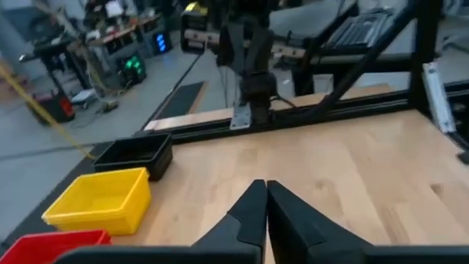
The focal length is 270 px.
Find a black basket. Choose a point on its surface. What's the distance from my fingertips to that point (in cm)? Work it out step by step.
Where the fingertips would meet: at (266, 195), depth ≈ 11.0 cm
Black basket: at (144, 151), depth ≈ 64.5 cm
Ahead = object depth - fingertip depth = 64.5 - 11.0 = 53.5 cm
Right of the fingertips ≈ -24.8 cm
Down from the fingertips ≈ -1.4 cm
Distance = √(ahead² + right² + down²) = √(53.5² + (-24.8)² + (-1.4)²) = 59.0 cm
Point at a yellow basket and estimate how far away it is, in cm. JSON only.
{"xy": [104, 203], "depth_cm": 53.7}
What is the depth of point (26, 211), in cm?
205.9
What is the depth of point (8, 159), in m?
2.978
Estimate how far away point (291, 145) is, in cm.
59.9
